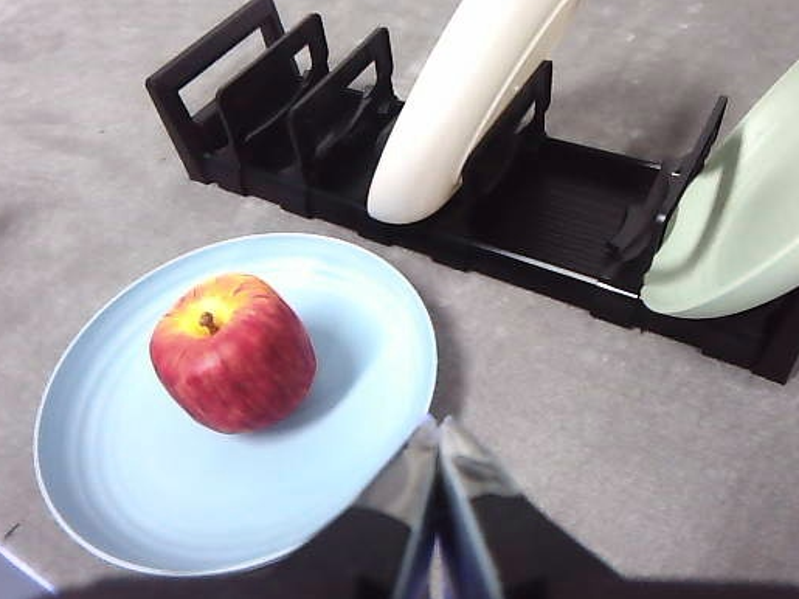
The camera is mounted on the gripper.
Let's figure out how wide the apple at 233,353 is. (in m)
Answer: ~0.064 meters
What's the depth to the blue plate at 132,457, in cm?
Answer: ~35.1 centimeters
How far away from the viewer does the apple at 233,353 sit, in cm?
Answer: ~30.6 centimeters
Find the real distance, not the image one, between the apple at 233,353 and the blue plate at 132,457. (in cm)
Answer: ~9.5 centimeters
